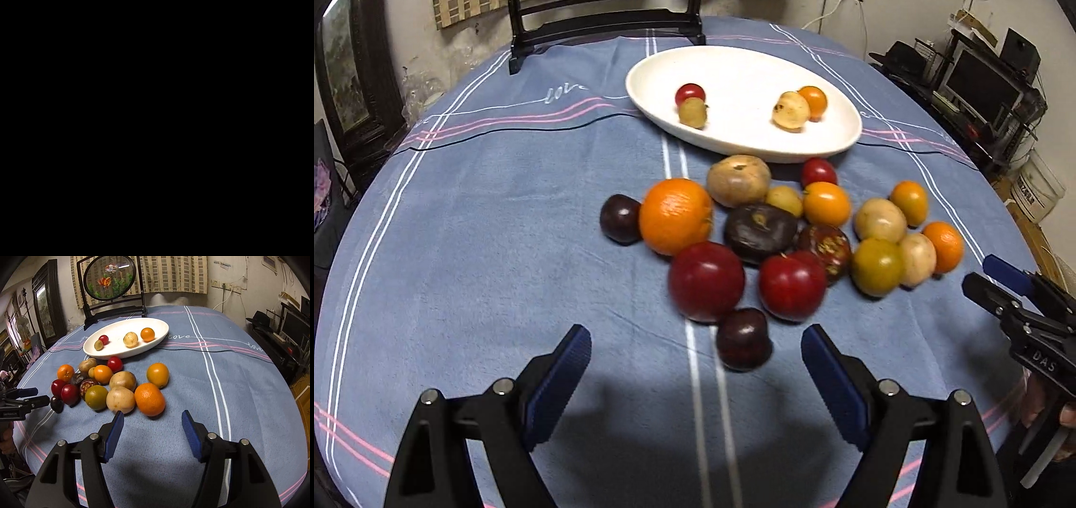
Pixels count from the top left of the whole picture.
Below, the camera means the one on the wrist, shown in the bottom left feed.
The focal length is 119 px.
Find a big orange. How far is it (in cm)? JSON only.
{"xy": [150, 399], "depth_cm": 13.9}
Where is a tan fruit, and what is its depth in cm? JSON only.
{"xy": [120, 399], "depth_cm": 14.8}
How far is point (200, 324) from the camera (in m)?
0.369
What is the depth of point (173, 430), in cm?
14.0
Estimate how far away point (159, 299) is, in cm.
98.7
